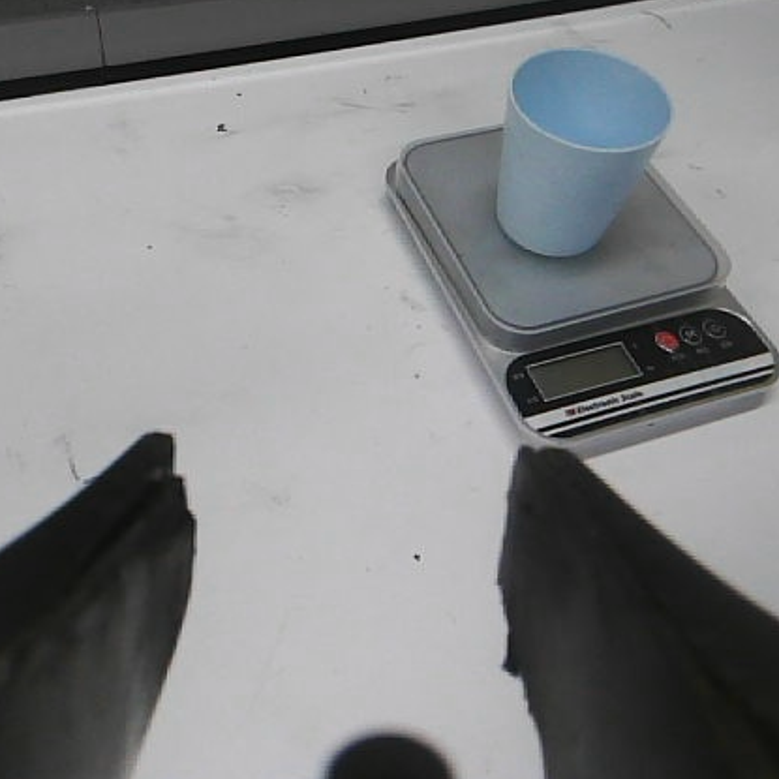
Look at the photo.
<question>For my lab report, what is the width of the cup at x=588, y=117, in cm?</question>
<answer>about 6.8cm</answer>
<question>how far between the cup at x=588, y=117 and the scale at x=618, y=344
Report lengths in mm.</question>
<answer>about 114mm</answer>
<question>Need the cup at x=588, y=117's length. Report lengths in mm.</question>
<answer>about 100mm</answer>
